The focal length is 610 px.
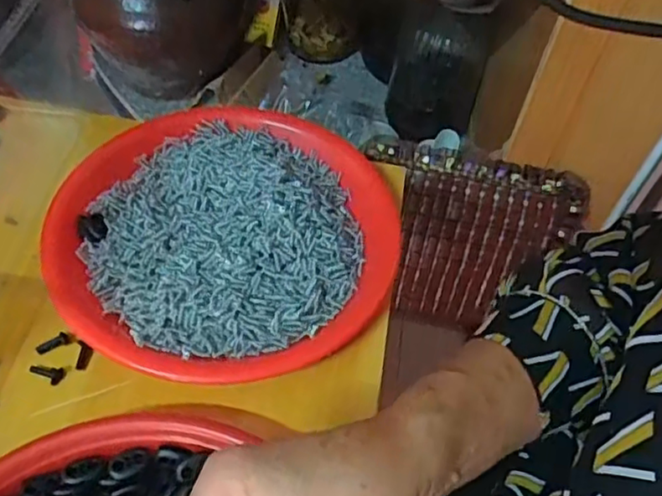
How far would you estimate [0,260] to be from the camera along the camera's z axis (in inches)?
16.01

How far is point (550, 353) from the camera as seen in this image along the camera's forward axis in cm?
30.4

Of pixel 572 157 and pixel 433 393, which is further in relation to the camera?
pixel 572 157

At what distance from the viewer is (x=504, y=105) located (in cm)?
109.8

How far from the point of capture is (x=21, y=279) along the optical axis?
1.305 feet

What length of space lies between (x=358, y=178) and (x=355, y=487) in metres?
0.28

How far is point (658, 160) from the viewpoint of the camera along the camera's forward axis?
782 millimetres

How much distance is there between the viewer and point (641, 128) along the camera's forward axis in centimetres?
84.8

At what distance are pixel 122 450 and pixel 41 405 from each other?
66mm

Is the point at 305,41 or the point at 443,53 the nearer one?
the point at 443,53

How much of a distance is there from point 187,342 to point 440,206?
56.6 cm

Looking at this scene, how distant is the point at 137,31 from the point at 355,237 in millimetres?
732

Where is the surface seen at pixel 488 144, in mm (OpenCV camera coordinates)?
(311, -204, 1207)

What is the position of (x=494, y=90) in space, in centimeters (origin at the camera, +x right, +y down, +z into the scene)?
(28.4, -27.4, 106.4)

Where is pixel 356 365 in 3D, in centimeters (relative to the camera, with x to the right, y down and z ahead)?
(1.6, 7.5, 38.8)

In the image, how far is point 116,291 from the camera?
1.245 feet

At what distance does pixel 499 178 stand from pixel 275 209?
1.635ft

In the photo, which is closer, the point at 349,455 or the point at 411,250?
the point at 349,455

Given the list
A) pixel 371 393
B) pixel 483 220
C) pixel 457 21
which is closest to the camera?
pixel 371 393

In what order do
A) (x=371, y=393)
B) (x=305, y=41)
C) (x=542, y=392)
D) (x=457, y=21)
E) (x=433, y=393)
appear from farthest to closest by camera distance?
(x=305, y=41), (x=457, y=21), (x=371, y=393), (x=542, y=392), (x=433, y=393)

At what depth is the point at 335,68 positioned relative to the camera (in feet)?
4.15

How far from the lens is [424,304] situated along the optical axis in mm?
960

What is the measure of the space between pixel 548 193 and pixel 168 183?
22.44 inches
